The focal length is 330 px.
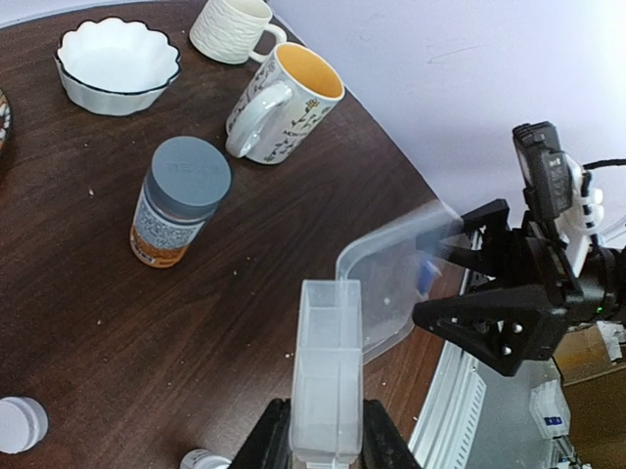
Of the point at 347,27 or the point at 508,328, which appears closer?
the point at 508,328

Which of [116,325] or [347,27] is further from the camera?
[347,27]

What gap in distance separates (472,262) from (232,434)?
0.243 m

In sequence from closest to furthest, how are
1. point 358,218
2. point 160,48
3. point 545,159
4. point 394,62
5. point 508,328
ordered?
point 545,159 < point 508,328 < point 160,48 < point 358,218 < point 394,62

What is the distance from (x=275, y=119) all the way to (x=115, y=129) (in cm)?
16.4

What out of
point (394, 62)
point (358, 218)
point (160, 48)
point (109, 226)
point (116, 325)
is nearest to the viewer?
point (116, 325)

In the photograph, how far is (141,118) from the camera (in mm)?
295

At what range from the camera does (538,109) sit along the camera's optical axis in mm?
496

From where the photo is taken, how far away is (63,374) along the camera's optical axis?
0.170m

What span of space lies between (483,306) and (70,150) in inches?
13.71

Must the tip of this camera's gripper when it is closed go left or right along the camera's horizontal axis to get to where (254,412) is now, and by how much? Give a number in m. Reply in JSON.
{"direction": "left", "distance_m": 0.058}

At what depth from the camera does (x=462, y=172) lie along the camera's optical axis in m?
0.639

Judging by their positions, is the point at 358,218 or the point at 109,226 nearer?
the point at 109,226

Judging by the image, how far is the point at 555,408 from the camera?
0.497 metres

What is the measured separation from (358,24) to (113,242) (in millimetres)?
613

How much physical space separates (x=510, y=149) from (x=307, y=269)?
49.2 cm

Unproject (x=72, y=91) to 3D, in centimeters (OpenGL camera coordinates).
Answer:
(-23.9, 14.7, -22.9)

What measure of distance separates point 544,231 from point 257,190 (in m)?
0.280

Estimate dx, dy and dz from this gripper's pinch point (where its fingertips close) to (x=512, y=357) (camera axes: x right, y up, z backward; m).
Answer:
(0.113, -0.015, -0.076)

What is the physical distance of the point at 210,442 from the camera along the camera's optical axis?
215 millimetres

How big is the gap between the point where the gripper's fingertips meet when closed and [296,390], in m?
0.012

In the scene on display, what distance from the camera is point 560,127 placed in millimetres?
488

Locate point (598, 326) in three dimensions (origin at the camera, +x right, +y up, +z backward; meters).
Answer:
(0.693, -0.207, -0.610)

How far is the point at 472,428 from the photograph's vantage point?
40.4 centimetres

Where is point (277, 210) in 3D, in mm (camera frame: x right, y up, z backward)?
(-50, 37, -359)

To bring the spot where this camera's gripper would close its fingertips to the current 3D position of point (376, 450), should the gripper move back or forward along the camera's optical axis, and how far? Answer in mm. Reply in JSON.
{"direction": "back", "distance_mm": 27}

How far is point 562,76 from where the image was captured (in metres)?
0.439
